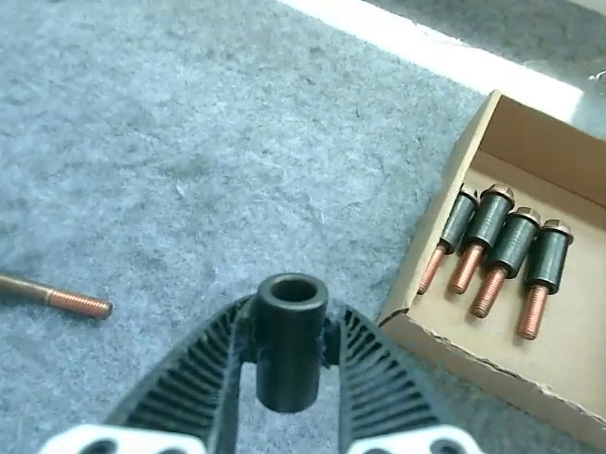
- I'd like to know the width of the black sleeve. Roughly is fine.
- My estimate is 0.02 meters.
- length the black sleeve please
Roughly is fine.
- Maybe 0.04 meters.
